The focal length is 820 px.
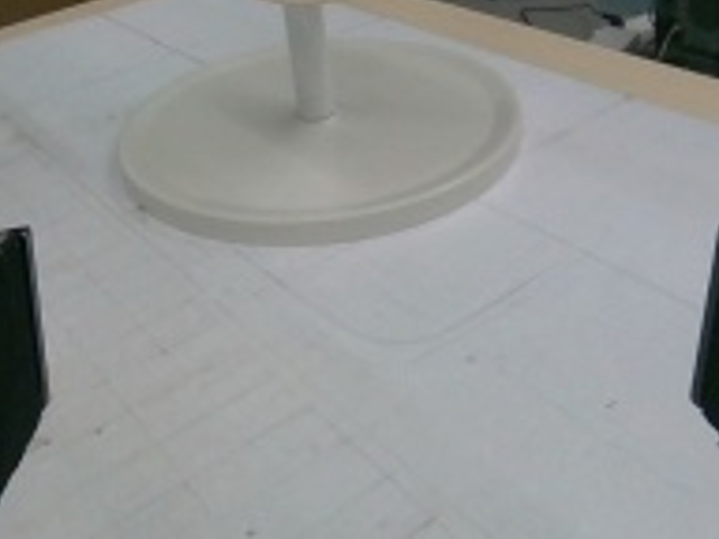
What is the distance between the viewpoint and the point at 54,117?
1.554 feet

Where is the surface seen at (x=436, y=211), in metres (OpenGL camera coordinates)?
(0.032, 0.026, -0.358)

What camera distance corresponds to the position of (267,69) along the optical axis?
48.2 centimetres

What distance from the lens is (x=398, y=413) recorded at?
0.27m

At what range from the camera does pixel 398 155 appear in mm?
384

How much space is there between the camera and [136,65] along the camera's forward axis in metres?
0.53

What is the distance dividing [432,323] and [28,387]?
221 mm

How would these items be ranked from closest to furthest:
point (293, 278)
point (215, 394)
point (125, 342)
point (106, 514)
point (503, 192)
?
point (106, 514)
point (215, 394)
point (125, 342)
point (293, 278)
point (503, 192)

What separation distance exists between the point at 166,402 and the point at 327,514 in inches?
2.89

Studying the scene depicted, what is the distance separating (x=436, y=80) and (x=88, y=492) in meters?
0.29

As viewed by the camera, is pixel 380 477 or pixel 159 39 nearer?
pixel 380 477

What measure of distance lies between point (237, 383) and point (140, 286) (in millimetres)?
75

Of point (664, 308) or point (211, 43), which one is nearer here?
point (664, 308)

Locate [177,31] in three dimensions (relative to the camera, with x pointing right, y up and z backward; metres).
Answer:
(-0.133, 0.174, -0.579)

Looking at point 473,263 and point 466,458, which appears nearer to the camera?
point 466,458

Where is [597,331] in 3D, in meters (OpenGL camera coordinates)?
(0.083, -0.021, -0.296)

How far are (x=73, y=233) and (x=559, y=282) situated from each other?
8.45 inches

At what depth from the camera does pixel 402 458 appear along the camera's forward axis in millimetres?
253

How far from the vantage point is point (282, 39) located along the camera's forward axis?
548 mm

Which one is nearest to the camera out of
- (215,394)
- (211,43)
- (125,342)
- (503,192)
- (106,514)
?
(106,514)

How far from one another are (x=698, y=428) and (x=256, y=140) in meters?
0.24

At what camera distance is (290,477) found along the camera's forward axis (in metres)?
0.25

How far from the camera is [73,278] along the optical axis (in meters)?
0.34
